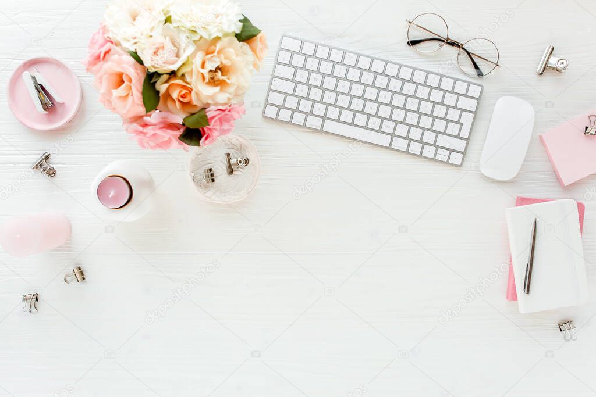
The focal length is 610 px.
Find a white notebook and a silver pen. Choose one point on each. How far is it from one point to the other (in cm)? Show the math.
White notebook: at (547, 254), depth ≈ 82.1 cm
Silver pen: at (529, 260), depth ≈ 82.1 cm
Gap across the image ≈ 2.5 cm
Depth gap = 82.1 - 82.1 = 0.0 cm
Total distance = √(gap across the image² + depth gap²) = √(2.5² + 0.0²) = 2.5 cm
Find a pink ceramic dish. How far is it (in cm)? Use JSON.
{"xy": [58, 83], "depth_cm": 83.0}
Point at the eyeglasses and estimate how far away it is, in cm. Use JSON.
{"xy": [438, 36], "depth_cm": 84.3}
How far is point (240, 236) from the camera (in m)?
0.840
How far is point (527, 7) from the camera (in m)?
0.843
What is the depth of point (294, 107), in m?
0.831
